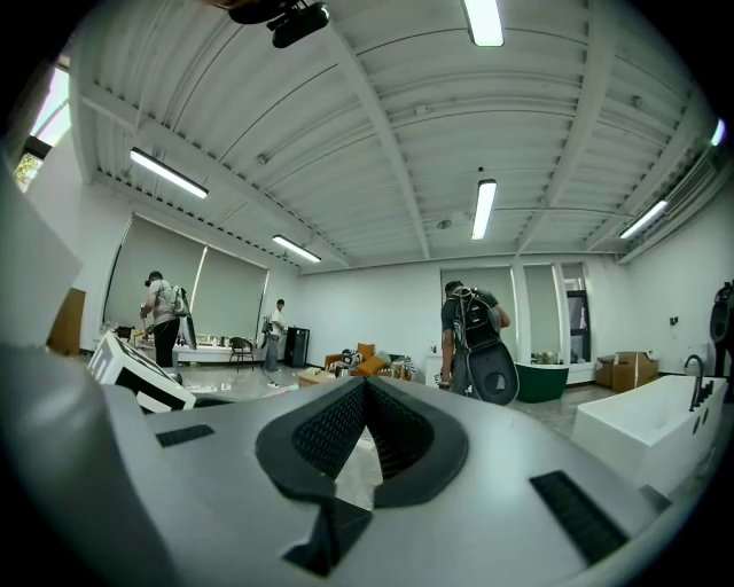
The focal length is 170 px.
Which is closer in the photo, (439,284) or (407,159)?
(407,159)

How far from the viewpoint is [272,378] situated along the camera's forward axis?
9.556 ft

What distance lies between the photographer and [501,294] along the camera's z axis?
313.9 centimetres

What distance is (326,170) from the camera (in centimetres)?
179.3

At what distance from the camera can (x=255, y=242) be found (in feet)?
11.992

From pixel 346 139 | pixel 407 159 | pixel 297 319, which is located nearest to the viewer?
pixel 346 139

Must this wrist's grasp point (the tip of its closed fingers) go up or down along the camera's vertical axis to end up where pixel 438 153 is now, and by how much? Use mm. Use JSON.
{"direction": "up", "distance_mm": 1512}

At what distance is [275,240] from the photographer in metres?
2.714

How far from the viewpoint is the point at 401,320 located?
147.66 inches

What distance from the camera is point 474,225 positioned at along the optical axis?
211.0 centimetres

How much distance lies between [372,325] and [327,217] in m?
2.510

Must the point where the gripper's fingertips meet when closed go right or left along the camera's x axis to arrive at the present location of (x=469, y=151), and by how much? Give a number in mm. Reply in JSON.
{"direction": "right", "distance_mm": 1063}

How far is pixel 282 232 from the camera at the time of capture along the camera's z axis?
3203mm

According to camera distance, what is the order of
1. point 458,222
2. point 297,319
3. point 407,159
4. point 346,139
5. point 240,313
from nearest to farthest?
1. point 346,139
2. point 407,159
3. point 458,222
4. point 240,313
5. point 297,319

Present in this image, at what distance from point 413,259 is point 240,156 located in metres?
3.545

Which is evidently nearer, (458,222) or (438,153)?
(438,153)

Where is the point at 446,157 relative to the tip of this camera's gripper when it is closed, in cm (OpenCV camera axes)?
(84.7, -149.7, 138.1)

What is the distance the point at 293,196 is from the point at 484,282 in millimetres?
3963

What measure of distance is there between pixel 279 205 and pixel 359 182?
1.328m

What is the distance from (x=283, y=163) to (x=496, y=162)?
2.421 metres

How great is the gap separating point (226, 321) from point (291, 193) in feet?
10.852

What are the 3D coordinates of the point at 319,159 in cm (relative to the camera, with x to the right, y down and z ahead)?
(-55.4, -149.7, 164.0)

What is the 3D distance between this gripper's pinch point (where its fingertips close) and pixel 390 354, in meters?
3.768

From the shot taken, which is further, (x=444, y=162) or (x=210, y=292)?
(x=210, y=292)

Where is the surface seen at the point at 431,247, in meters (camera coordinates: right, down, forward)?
(1.358, -0.964, 3.518)

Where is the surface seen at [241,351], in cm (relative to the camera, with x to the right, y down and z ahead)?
(-288.4, 135.2, 330.3)

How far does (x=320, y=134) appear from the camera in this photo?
52.30 inches
